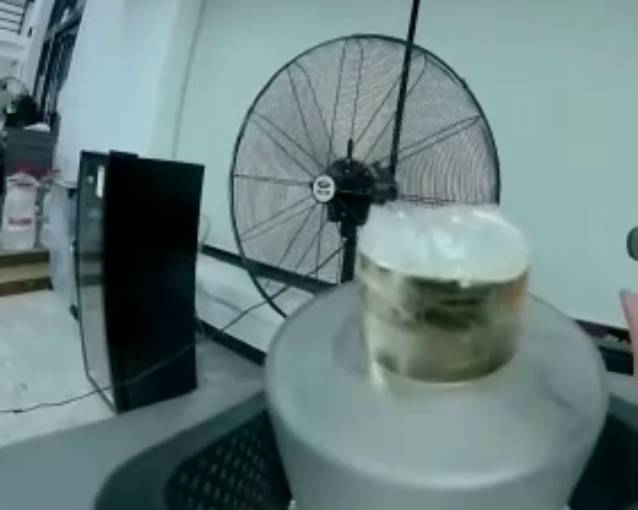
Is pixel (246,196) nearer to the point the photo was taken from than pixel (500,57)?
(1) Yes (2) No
1

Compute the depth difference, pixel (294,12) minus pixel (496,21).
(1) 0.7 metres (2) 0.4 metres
1

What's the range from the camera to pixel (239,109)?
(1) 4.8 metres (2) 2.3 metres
2

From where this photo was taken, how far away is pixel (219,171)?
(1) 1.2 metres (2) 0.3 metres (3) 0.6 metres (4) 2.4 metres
4

